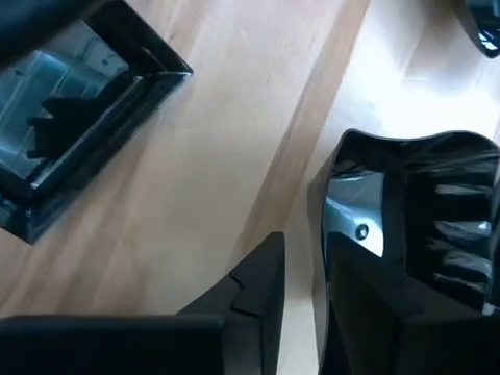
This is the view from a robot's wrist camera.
For the next grasp on the square plate near (46, 135), shift left or shift right? Use a full sentence. -> For alignment with the square plate near (46, 135), the direction of travel is left.
wrist view, how much up or down to line the jaws with the square plate near (46, 135)? Use a full sentence. -> In the wrist camera image, the vertical offset of the square plate near (46, 135) from the gripper's pointing line is 38 mm up.
